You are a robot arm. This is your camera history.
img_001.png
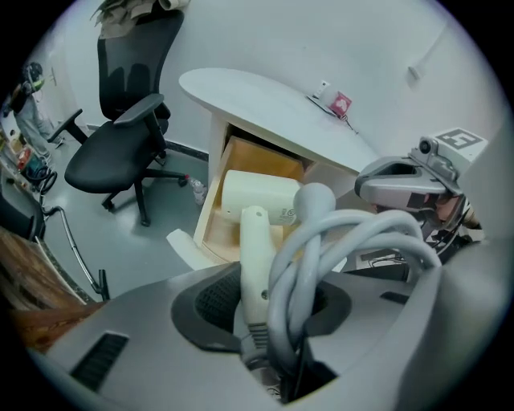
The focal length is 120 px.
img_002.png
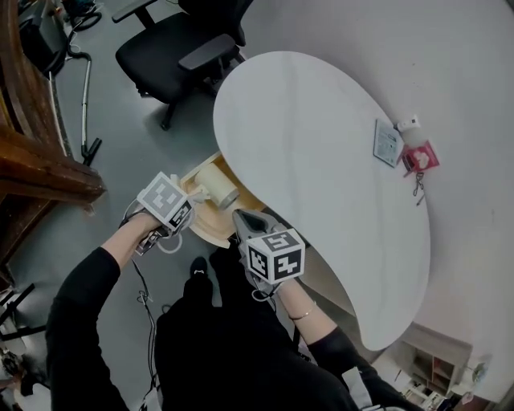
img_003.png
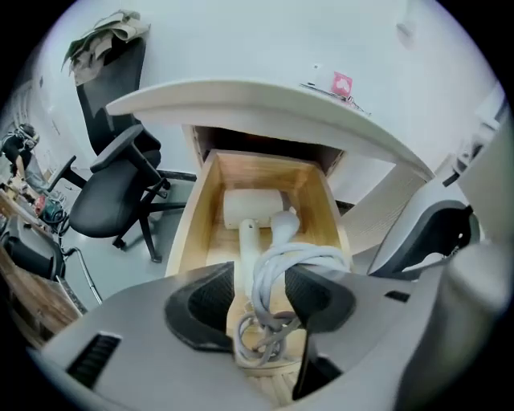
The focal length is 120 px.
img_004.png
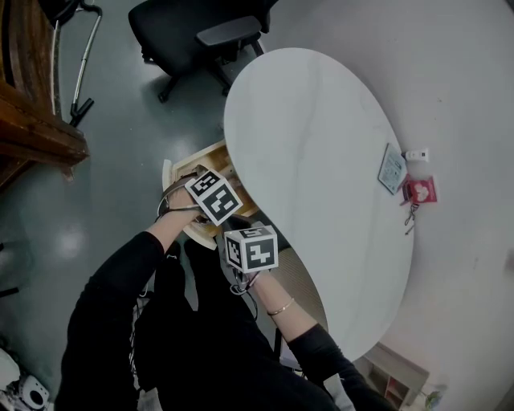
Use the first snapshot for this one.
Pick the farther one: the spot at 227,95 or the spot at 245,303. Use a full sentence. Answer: Between the spot at 227,95 and the spot at 245,303, the greater distance from the camera belongs to the spot at 227,95.
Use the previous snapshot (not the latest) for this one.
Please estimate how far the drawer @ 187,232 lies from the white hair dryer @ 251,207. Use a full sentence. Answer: A string stretched from the drawer @ 187,232 to the white hair dryer @ 251,207 would measure 103 millimeters.
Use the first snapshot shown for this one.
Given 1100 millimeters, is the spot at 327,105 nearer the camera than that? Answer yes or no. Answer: Yes
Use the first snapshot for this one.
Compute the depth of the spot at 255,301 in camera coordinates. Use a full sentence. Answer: Relative to the camera, the spot at 255,301 sits at a depth of 85 millimeters.
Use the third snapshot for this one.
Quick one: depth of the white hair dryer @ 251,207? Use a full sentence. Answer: The distance between the lens and the white hair dryer @ 251,207 is 196 millimeters.
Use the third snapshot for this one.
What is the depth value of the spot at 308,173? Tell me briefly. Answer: The depth at the spot at 308,173 is 244 millimeters.
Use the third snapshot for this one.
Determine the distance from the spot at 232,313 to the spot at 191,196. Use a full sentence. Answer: The segment joining the spot at 232,313 and the spot at 191,196 has a length of 193 millimeters.
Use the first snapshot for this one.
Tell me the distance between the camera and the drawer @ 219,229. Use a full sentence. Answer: Seen from the camera, the drawer @ 219,229 lies at a depth of 284 millimeters.
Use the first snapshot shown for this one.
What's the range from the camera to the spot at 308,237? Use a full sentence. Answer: The spot at 308,237 appears at a camera distance of 68 millimeters.
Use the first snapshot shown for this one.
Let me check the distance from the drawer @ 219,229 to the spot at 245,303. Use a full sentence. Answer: Between the drawer @ 219,229 and the spot at 245,303, the distance is 216 millimeters.
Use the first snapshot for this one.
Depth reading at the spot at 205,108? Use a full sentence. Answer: The photo places the spot at 205,108 at a depth of 125 millimeters.
